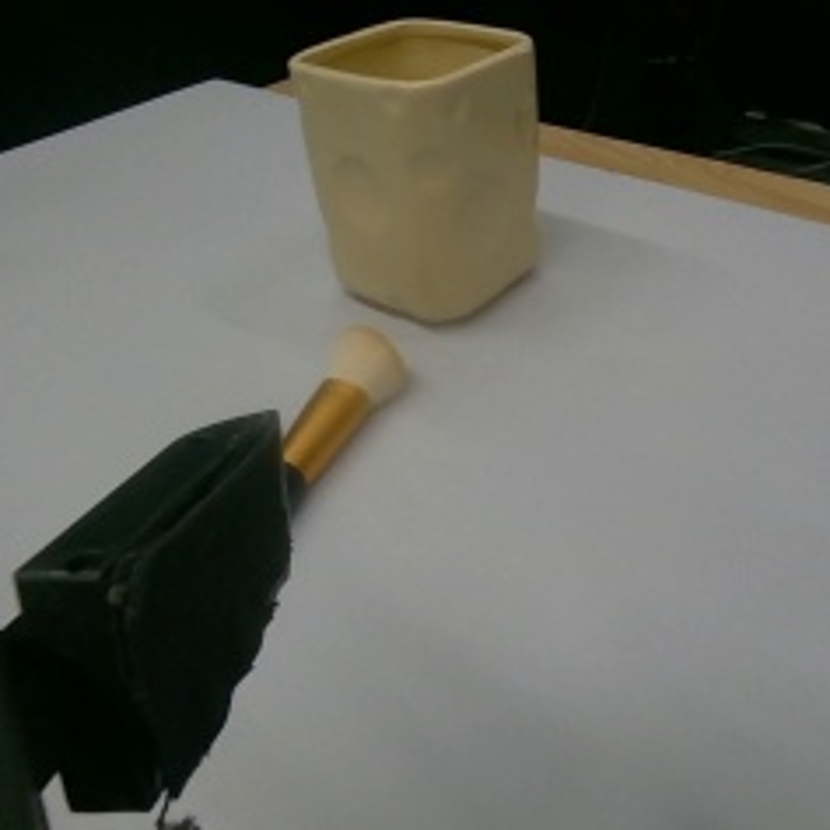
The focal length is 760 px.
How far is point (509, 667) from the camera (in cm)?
22.0
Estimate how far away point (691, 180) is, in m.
0.510
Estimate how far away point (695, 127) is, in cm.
179.0
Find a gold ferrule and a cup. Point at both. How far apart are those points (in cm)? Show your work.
Gold ferrule: at (337, 407), depth ≈ 28.9 cm
Cup: at (415, 89), depth ≈ 27.7 cm
Gap in the image plane ≈ 12.0 cm
Depth gap = 28.9 - 27.7 = 1.2 cm
Straight-line distance = √(gap in the image plane² + depth gap²) = √(12.0² + 1.2²) = 12.1 cm
